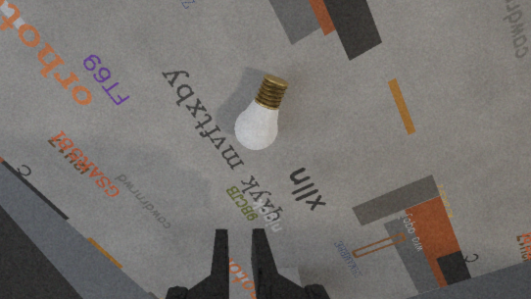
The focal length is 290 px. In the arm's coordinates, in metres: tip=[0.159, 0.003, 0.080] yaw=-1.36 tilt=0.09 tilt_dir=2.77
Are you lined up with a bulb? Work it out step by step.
Bulb: pixel (262, 115)
Spot straight below the gripper: (238, 194)
Gap right in the picture ≈ 0.010 m
Gap up in the picture ≈ 0.066 m
Picture right, in the arm's axes = (cos(yaw), sin(yaw)) = (cos(-1.36), sin(-1.36)) = (0.209, -0.978)
Picture up, in the arm's axes = (-sin(yaw), cos(yaw)) = (0.978, 0.209)
Move = gap right × picture right + gap up × picture up = 0.010 × (0.209, -0.978) + 0.066 × (0.978, 0.209) = (0.067, 0.004) m
Target = tip + move = (0.159, 0.003) + (0.067, 0.004) = (0.226, 0.007) m
Distance to move = √(0.067² + 0.004²) = 0.067 m
Lined up (within 0.02 m)? 0.067 ≥ 0.02, so no
